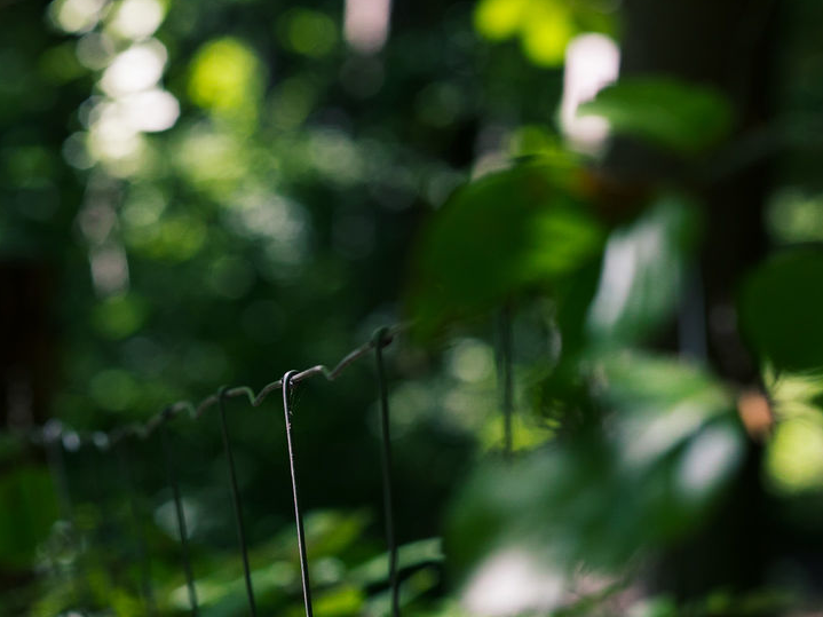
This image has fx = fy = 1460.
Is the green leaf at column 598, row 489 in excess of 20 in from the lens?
no

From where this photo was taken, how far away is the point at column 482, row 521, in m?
about 0.318 m

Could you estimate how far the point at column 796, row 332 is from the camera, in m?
about 0.446 m

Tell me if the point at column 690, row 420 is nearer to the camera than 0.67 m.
yes

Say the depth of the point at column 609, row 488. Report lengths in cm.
about 31.7 cm

